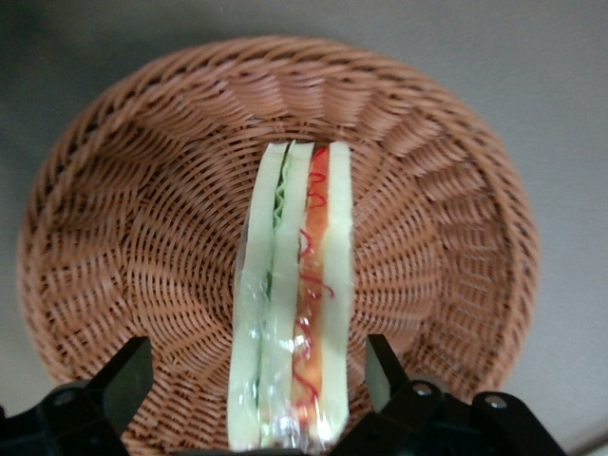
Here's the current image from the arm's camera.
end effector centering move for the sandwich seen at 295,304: right: 7 mm, up: 21 mm
